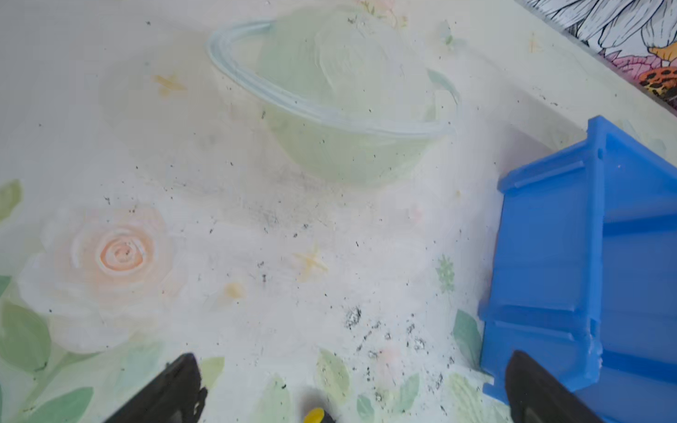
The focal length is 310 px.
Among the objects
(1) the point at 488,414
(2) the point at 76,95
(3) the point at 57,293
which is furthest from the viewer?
(1) the point at 488,414

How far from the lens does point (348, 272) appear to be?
0.934ft

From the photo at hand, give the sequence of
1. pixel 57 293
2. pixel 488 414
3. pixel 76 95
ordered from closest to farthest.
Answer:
pixel 57 293 → pixel 76 95 → pixel 488 414

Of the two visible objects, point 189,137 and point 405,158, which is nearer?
point 189,137

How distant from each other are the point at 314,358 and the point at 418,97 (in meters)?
0.272

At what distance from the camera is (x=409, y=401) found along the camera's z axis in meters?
0.281

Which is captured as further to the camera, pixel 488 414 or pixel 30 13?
pixel 488 414

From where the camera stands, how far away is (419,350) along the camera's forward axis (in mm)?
291

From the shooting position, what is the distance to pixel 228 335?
0.249m

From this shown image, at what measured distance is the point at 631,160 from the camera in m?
0.278

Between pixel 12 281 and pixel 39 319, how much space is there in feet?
0.096

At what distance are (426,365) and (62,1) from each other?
1.382 ft

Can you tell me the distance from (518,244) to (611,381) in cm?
15.5

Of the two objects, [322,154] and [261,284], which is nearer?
[261,284]

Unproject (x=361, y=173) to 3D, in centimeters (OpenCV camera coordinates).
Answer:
(2.3, -3.6, 30.6)

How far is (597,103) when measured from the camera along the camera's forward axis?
1.457 feet

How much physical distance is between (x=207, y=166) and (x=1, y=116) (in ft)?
0.446

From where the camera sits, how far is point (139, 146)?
0.253m

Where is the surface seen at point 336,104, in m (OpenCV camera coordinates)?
(-0.001, -0.101, 0.312)

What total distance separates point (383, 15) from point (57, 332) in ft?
1.297

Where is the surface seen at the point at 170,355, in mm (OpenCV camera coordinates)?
(-119, 96, 236)

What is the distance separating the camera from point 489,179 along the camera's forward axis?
1.157ft

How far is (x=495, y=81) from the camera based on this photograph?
1.267ft
